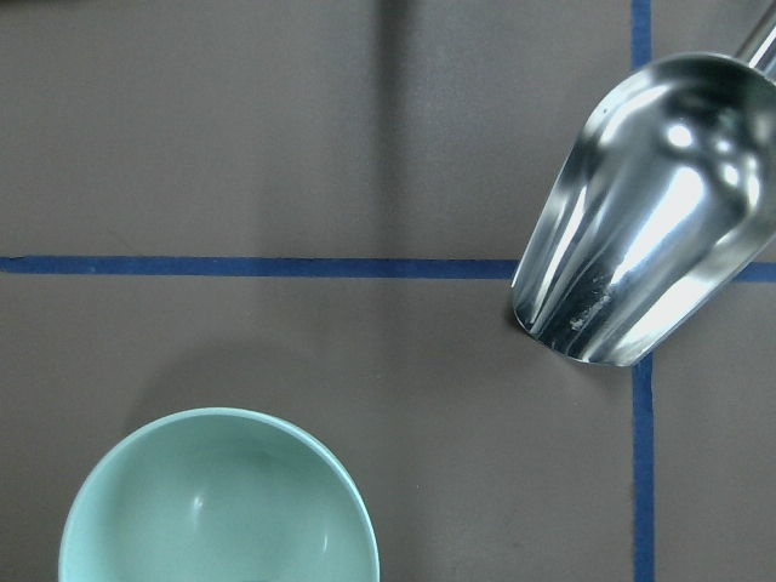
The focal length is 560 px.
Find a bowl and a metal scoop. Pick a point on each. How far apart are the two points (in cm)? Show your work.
Bowl: at (211, 494), depth ≈ 28.8 cm
Metal scoop: at (658, 211), depth ≈ 26.5 cm
Difference across the image ≈ 26.1 cm
Depth difference = 28.8 - 26.5 = 2.3 cm
Total distance = √(difference across the image² + depth difference²) = √(26.1² + 2.3²) = 26.2 cm
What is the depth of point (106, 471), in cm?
24.6
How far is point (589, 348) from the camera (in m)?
0.276
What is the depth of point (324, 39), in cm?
30.4
